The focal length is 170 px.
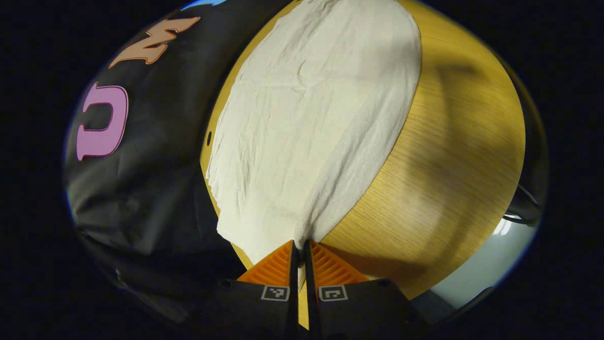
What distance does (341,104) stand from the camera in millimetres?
109

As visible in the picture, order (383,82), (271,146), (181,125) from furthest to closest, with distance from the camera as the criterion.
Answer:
(181,125) → (271,146) → (383,82)

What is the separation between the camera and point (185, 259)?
1.452 feet

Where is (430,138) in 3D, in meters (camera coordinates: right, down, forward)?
(0.072, -0.021, 0.068)

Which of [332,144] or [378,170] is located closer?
[378,170]

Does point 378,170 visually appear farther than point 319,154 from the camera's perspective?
No

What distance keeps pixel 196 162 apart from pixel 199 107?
0.24 meters

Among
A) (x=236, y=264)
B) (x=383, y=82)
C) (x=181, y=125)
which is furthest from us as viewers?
(x=236, y=264)

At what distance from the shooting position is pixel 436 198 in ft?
0.21

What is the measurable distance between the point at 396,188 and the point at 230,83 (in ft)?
1.82

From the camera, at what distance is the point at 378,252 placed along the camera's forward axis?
0.09 metres

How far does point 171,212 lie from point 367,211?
26.47 inches

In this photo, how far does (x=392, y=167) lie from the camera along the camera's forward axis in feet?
0.28

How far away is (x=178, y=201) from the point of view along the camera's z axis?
48.8 cm

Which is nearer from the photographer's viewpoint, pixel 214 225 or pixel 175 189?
pixel 175 189

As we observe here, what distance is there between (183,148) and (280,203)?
549mm

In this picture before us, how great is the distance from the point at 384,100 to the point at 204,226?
28.41 inches

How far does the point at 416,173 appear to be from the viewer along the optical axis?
75 mm

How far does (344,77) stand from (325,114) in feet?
0.13

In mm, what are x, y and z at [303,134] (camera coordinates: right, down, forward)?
(1, -34, 135)

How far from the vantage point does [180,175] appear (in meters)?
0.50

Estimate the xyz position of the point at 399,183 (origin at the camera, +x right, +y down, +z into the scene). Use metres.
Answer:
(0.057, 0.009, 0.082)

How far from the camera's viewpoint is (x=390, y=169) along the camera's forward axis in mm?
86
